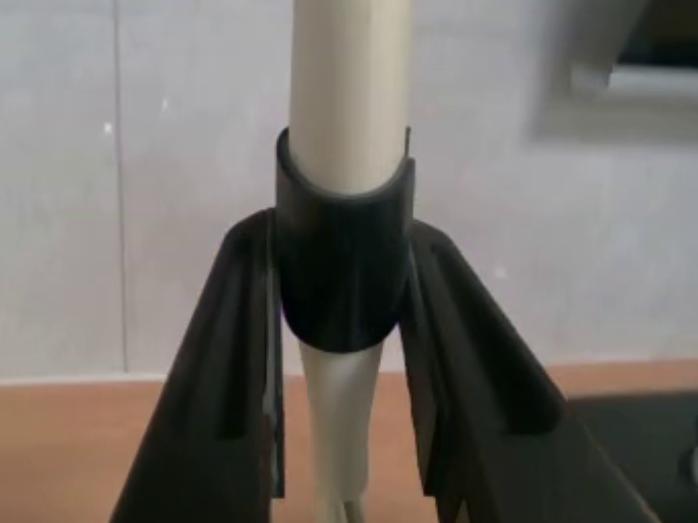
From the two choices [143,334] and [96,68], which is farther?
[143,334]

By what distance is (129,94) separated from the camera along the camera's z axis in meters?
0.599

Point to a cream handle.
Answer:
[353, 37]

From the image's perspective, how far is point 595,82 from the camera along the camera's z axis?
0.670 metres

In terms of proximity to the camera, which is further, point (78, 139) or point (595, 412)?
point (595, 412)

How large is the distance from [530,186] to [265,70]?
1.116 feet

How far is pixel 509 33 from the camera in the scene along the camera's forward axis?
684mm

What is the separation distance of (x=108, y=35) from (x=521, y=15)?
0.402 meters

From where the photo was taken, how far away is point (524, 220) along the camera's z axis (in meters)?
0.804

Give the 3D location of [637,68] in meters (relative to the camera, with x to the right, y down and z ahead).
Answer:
(0.268, -0.181, 0.645)

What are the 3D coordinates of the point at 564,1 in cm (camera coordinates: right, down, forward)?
(21.3, -26.1, 68.4)

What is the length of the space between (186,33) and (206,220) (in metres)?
0.189

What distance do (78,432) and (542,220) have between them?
57.2cm

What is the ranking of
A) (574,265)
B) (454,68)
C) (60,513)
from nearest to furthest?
(60,513), (454,68), (574,265)

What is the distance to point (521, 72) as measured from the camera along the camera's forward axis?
0.708 m

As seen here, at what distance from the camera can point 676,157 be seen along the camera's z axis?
82.7 cm

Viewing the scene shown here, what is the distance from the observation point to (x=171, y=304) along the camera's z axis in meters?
0.721

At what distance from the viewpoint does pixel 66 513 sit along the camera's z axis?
54.4 cm
